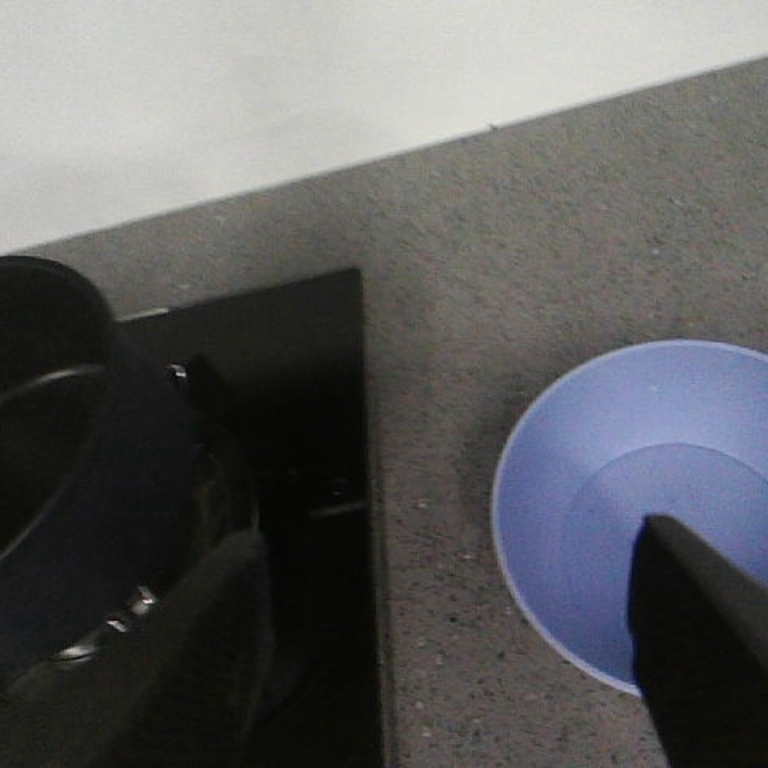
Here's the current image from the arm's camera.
How far ahead of your fingertips is the blue bowl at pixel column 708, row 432, counting only the way the gripper faces?
A: 23cm B: 34cm C: 51cm D: 16cm
A: 23cm

The blue bowl, relative to the gripper: left side or right side?
A: right B: left
A: right

